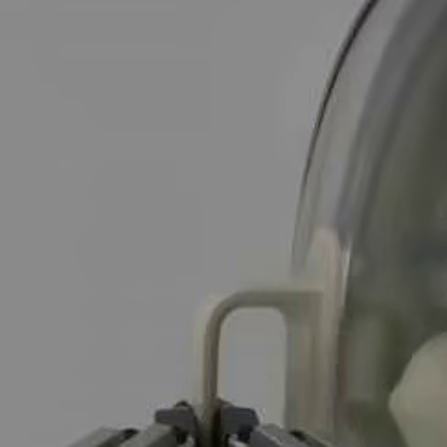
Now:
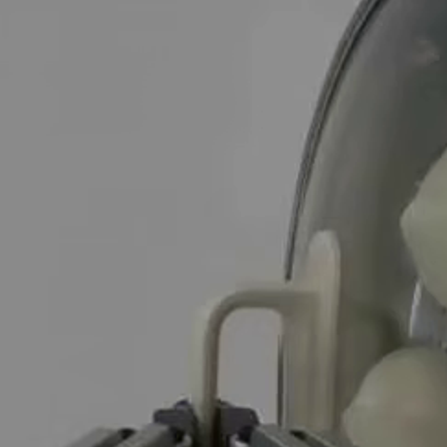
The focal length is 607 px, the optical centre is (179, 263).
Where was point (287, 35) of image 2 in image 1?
[330, 12]
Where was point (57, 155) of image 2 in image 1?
[95, 123]
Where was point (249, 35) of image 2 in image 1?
[291, 11]
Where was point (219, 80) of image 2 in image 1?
[260, 54]
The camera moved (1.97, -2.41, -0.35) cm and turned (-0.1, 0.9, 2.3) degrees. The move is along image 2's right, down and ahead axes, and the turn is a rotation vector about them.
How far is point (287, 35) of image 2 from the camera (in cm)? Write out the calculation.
Match in image 1: (330, 12)
Lens distortion: small
Without the rotation = (330, 12) rotated by (0.1, -0.9, -2.3) degrees = (310, 6)
Parallax in y = 6 − 35 = -29 px
Pixels from centre = 6 − 263 = -257 px
Depth = (focal length × move down − pixels from centre × move ahead) / parallax = (607 × (-2.41) − (-257) × (-0.35)) / (-29) = (-1462.87 − 89.95) / (-29) = -1552.82 / (-29) = 53.5 cm
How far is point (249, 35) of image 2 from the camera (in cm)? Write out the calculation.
Match in image 1: (291, 11)
Lens distortion: small
Without the rotation = (291, 11) rotated by (0.1, -0.9, -2.3) degrees = (271, 6)
Parallax in y = 6 − 35 = -29 px
Pixels from centre = 6 − 263 = -257 px
Depth = (focal length × move down − pixels from centre × move ahead) / parallax = (607 × (-2.41) − (-257) × (-0.35)) / (-29) = (-1462.87 − 89.95) / (-29) = -1552.82 / (-29) = 53.5 cm
